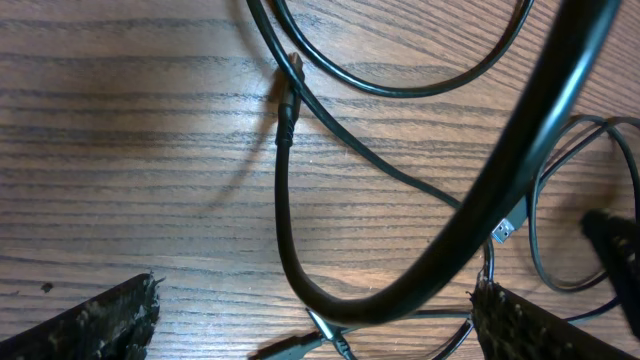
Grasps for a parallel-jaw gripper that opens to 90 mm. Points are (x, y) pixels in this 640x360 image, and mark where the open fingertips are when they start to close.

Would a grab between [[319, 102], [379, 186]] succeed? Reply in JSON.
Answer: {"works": false, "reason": "misses"}

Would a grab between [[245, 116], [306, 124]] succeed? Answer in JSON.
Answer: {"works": false, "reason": "slips"}

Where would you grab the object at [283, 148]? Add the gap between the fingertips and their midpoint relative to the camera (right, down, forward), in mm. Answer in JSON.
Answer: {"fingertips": [[249, 198], [310, 206]], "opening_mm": 29, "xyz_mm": [-18, 10, 149]}

